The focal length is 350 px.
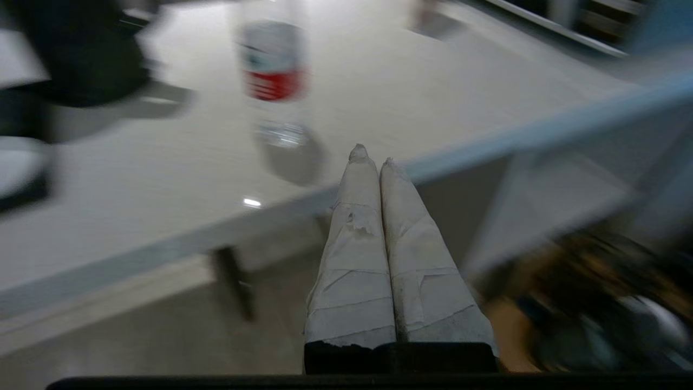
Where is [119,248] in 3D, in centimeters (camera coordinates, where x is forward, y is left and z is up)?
(29.0, 19.2, -4.4)

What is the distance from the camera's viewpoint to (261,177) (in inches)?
13.90

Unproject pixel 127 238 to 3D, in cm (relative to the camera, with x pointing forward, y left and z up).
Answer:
(29.6, 18.9, -3.5)

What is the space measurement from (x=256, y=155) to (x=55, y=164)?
19.8 cm

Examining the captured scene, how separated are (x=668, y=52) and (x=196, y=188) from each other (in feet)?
2.566

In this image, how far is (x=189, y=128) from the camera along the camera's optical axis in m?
0.396

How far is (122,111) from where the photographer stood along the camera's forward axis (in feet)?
1.343

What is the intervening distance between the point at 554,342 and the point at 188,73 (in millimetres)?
960

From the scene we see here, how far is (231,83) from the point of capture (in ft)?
1.520

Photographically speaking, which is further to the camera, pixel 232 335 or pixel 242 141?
pixel 232 335

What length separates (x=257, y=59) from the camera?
319mm

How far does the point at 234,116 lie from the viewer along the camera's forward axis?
415 mm

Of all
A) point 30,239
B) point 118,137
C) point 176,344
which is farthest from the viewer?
point 176,344

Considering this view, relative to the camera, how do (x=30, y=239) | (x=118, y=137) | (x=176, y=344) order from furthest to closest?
(x=176, y=344) > (x=118, y=137) > (x=30, y=239)

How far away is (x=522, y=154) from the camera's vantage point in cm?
48.1

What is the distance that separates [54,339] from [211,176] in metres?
1.154

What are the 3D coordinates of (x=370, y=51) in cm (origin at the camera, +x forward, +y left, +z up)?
(54.4, -3.5, 22.8)

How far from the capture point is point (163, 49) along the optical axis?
514 millimetres

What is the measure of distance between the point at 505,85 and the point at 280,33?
0.346 metres

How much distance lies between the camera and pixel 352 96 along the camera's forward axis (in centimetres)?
45.9

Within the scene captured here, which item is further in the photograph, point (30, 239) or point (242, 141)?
point (242, 141)

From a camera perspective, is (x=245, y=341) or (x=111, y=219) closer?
(x=111, y=219)

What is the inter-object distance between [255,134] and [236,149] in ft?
0.108
